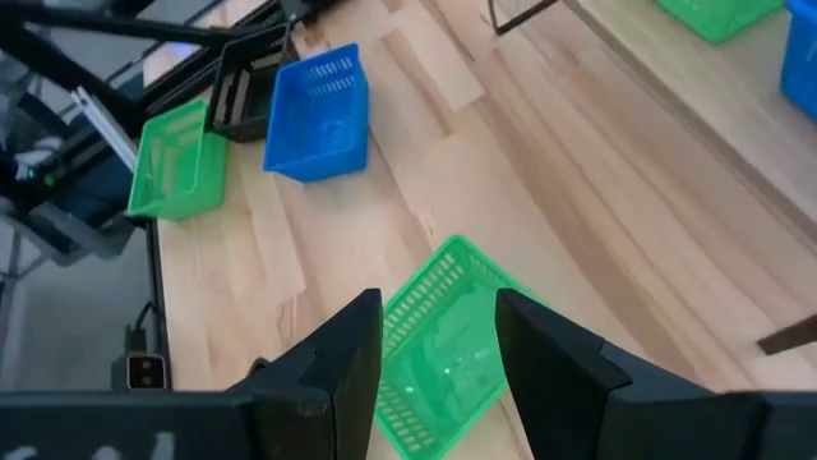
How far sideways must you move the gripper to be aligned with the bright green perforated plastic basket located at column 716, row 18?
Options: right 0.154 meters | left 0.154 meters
right 0.154 meters
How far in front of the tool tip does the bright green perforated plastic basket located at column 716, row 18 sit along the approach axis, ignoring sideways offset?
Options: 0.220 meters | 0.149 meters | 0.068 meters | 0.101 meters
0.149 meters
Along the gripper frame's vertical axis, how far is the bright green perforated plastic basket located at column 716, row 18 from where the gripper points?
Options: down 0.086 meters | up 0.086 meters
up 0.086 meters
